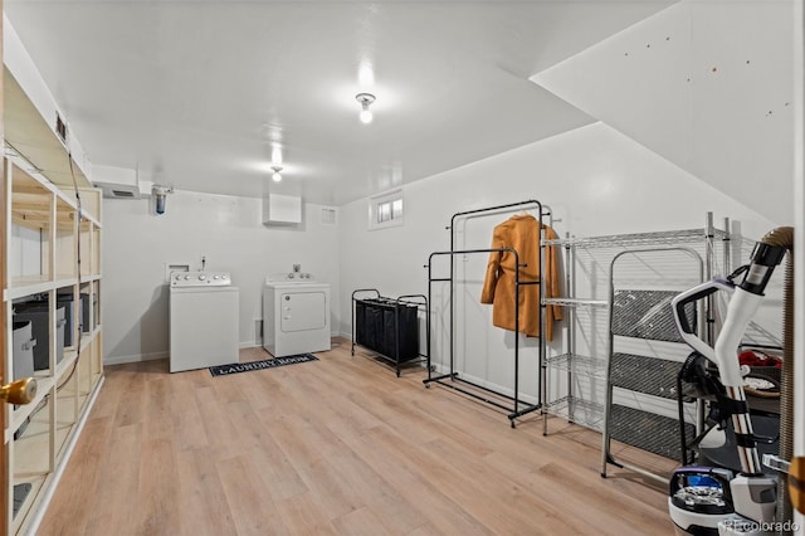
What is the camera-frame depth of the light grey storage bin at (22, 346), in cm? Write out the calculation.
Edges: (23, 320), (23, 378)
Actual span parallel to the image plane: about 25.1 cm
Span in pixels = 378 - 320 = 58 px
Focal length: about 370 px
Depth = focal length * actual span / span in pixels = 370 * 25.1 / 58 = 160.1 cm
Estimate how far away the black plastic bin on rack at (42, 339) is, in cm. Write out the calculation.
Edges: (39, 300), (39, 371)
Actual span parallel to the image plane: about 37.1 cm
Span in pixels = 371 - 300 = 71 px
Depth = focal length * actual span / span in pixels = 370 * 37.1 / 71 = 193.3 cm
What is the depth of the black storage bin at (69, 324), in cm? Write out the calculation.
Edges: (64, 294), (73, 346)
Actual span parallel to the image plane: about 35.3 cm
Span in pixels = sqrt((73 - 64)^2 + (346 - 294)^2) = 53 px
Depth = focal length * actual span / span in pixels = 370 * 35.3 / 53 = 246.4 cm
